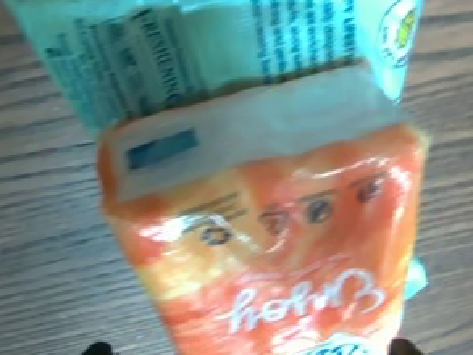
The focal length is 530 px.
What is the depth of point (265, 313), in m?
0.099
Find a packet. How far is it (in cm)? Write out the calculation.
Position in the image: (260, 181)
Endpoints: (136, 270), (417, 201)
Size in pixels = sqrt((417 - 136)**2 + (270 - 201)**2) = 289 px
Physical size ~ 4.8 cm
Depth = focal length * physical size / size in pixels = 530 * 4.8 / 289 = 8.8 cm
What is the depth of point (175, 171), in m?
0.083
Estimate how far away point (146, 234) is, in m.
0.081
